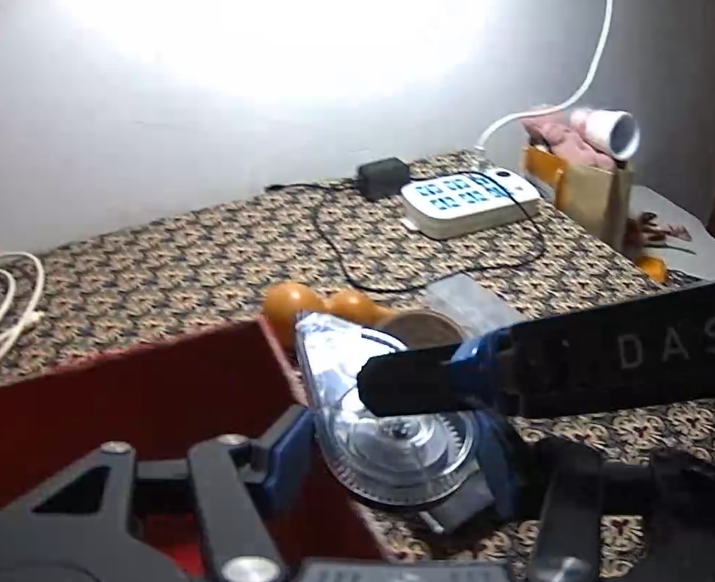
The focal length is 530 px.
depth at the red box at (57, 419) - 28.4 cm.
patterned table in view - True.
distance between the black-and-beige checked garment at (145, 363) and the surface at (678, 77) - No black-and-beige checked garment in this image.
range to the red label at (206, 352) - Red label not visible.
